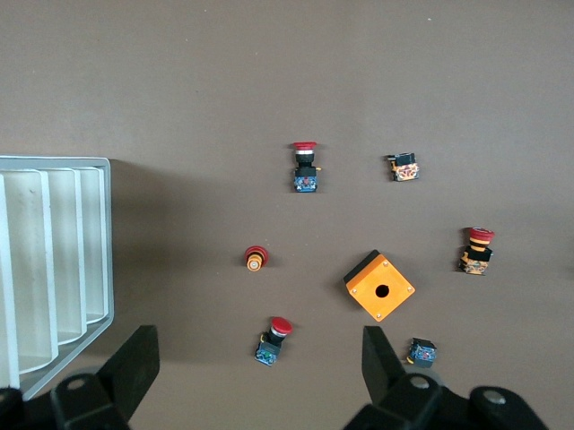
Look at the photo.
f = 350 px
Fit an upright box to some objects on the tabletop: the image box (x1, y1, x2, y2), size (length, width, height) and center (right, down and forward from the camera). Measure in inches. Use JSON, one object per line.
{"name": "small orange black block", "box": [387, 152, 420, 182], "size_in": [1.7, 1.5, 1.1], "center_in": [7.2, -3.0, 21.7]}
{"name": "small orange black block", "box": [245, 245, 268, 271], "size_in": [1.4, 1.0, 1.8], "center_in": [-2.0, 2.7, 22.3]}

